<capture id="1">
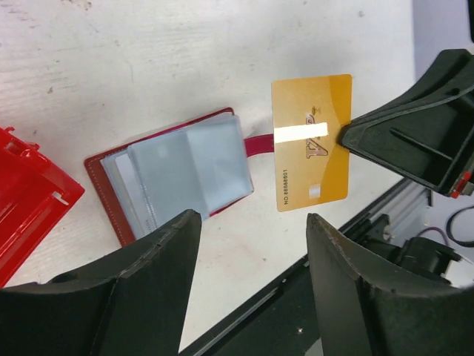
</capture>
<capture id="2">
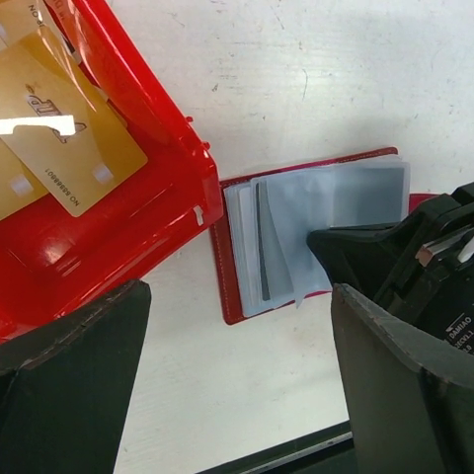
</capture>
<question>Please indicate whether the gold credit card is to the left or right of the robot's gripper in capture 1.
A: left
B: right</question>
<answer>B</answer>
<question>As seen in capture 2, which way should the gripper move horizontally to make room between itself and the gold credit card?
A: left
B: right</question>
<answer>B</answer>
